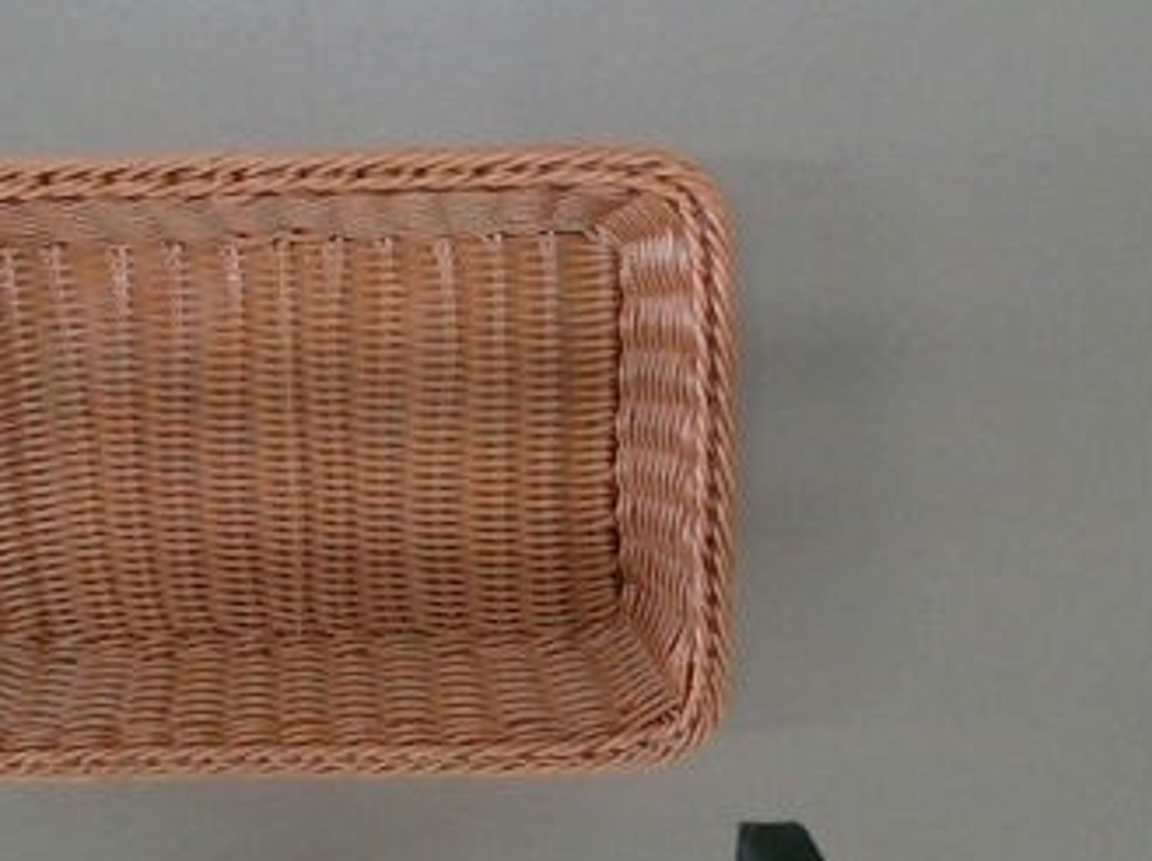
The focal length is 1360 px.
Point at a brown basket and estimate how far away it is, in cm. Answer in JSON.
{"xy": [239, 463], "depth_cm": 56.1}
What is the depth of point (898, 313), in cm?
55.0
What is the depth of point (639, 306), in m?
0.535
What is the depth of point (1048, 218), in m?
0.541
